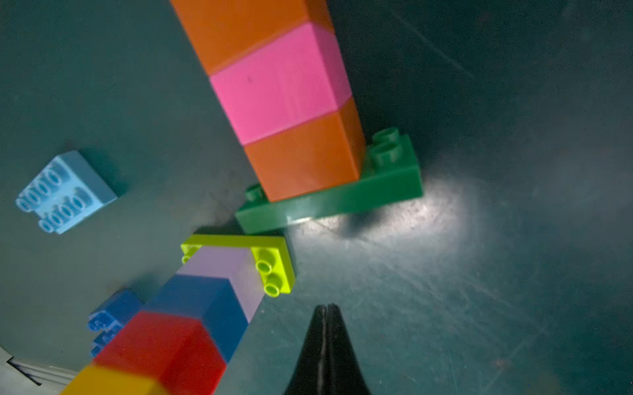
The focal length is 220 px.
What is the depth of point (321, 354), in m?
0.070
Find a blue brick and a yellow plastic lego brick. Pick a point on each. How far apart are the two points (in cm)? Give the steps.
Blue brick: pixel (192, 297), depth ≈ 9.6 cm
Yellow plastic lego brick: pixel (273, 264), depth ≈ 12.1 cm
Difference across the image ≈ 3.1 cm
Depth difference = 12.1 − 9.6 = 2.5 cm
Total distance = √(difference across the image² + depth difference²) = √(3.1² + 2.5²) = 4.0 cm
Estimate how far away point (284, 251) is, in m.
0.122
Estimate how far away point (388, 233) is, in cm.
11.1
